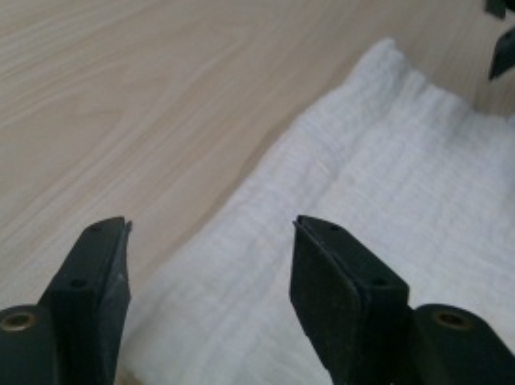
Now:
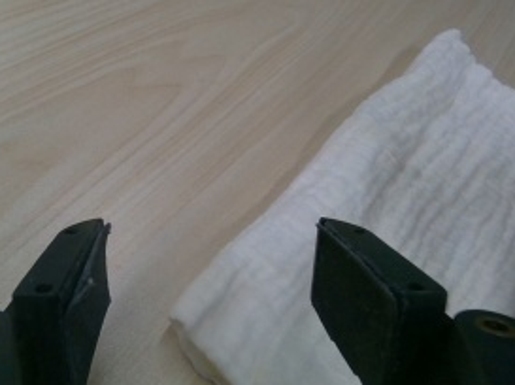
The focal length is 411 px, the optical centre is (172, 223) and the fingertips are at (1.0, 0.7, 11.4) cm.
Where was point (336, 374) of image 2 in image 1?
[266, 383]
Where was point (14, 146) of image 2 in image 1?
out of view
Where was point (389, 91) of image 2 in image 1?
[324, 103]
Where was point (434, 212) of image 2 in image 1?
[367, 217]
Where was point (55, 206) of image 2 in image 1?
out of view
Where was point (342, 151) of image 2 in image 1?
[275, 166]
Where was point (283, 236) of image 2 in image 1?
[213, 255]
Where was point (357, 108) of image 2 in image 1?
[293, 122]
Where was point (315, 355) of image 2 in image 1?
[245, 366]
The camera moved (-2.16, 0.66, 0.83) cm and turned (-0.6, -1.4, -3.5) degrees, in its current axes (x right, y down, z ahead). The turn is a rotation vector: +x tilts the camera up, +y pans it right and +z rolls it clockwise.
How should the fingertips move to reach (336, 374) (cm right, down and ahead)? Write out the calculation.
Match in image 1: (266, 383)
Lens distortion: small
Corrected for the turn = (266, 383) rotated by (0.6, 1.4, 3.5) degrees = (266, 385)
Parallax in x = 266 − 336 = -70 px
Pixels from centre = 266 − 172 = 94 px
Depth = (focal length × move right − pixels from centre × move ahead) / parallax = (411 × (-2.16) − 94 × 0.83) / (-70) = (-887.76 − 78.02) / (-70) = -965.78 / (-70) = 13.8 cm
Right of the camera = (x − centre x) × depth / focal length = (336 − 172) × 13.8 / 411 = 5.5 cm
Down from the camera = (y − centre y) × depth / focal length = (374 − 223) × 13.8 / 411 = 5.1 cm
Offset = (right, down, depth) − fingertips = (5.5, 5.1, 13.8) − (1.0, 0.7, 11.4) = (4.5, 4.4, 2.4) cm
Would the fingertips close on that exact spot? no
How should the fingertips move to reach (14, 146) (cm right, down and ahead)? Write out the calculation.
Match in image 1: out of view, so can't triangulate
Depth by eye ≈ 16.2 cm
Right of the camera = (x − centre x) × depth / focal length = (14 − 172) × 16.2 / 411 = -6.2 cm
Down from the camera = (y − centre y) × depth / focal length = (146 − 223) × 16.2 / 411 = -3.0 cm
Offset = (right, down, depth) − fingertips = (-6.2, -3.0, 16.2) − (1.0, 0.7, 11.4) = (-7.2, -3.7, 4.8) cm
Would the fingertips close on that exact spot? no
